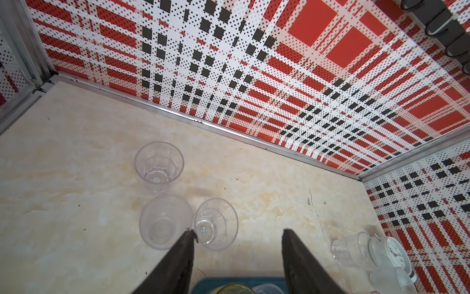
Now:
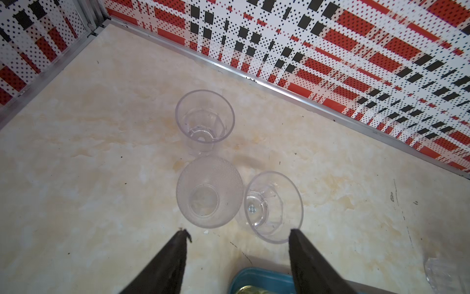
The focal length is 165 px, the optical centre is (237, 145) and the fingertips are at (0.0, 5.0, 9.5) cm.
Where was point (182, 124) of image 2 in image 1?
[139, 169]
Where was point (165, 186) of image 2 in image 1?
[125, 225]
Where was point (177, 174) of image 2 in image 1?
[137, 212]
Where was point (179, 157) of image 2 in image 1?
[137, 197]
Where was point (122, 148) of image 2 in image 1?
[79, 197]
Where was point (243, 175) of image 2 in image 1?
[194, 204]
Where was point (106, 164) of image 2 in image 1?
[63, 215]
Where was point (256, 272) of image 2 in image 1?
[210, 281]
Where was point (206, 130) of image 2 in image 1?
[161, 170]
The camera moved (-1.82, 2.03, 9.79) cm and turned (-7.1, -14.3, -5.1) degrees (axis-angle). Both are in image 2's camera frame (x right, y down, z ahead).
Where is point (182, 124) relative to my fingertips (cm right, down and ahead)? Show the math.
In image 1: (139, 169)
Lens distortion: small, but non-square pixels can throw off triangulation
Depth ≈ 24.0 cm
Right of the camera ≈ -8.1 cm
Down from the camera ≈ -2.9 cm
Offset = (right, down, depth) - fingertips = (-8.1, -2.9, 24.0) - (0.0, 5.0, 9.5) = (-8.1, -7.9, 14.5) cm
Between the fingers? no
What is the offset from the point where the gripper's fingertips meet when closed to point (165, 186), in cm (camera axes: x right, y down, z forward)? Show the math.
In image 1: (125, 225)
Lens distortion: small
Without the rotation = (125, 225) rotated by (7.1, 14.3, 5.1) degrees = (176, 186)
Disparity in x = 176 - 165 = 11 px
Pixels from centre = 176 - 237 = -61 px
Depth = (focal length · move right - pixels from centre · move ahead) / disparity = (165 · (-1.82) - (-61) · 9.79) / 11 = (-300.3 - (-597.19)) / 11 = 296.89 / 11 = 27.0 cm
Right of the camera ≈ -11.7 cm
Down from the camera ≈ 6.3 cm
Offset = (right, down, depth) - fingertips = (-11.7, 6.3, 27.0) - (0.0, 5.0, 9.5) = (-11.7, 1.3, 17.5) cm
Between the fingers? no
